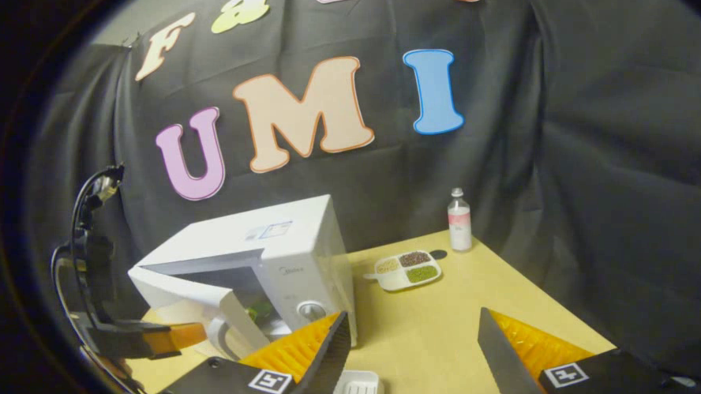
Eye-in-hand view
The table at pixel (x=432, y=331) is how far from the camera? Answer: Approximately 36.9 centimeters.
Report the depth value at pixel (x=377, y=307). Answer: Approximately 48.0 centimeters.
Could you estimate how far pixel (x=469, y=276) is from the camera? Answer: Approximately 48.8 centimeters.
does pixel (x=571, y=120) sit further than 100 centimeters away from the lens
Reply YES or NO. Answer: NO.
